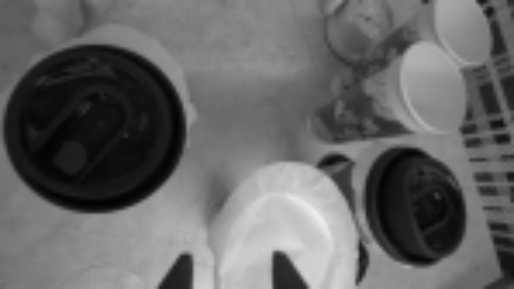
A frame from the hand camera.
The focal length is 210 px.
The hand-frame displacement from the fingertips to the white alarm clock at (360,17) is 226 mm to the right, 116 mm up and 355 mm forward.
